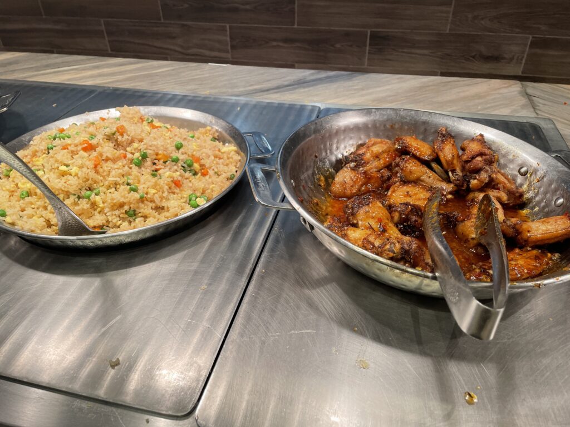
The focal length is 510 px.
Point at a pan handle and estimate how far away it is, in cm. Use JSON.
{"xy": [264, 187], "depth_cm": 67.8}
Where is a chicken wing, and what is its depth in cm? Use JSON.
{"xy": [516, 264], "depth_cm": 59.2}
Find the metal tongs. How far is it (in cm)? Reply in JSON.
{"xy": [455, 277], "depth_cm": 47.9}
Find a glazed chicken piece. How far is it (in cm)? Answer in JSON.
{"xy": [384, 230], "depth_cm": 63.3}
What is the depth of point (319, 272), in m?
0.661
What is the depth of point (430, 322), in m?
0.599
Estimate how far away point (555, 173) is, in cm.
69.5
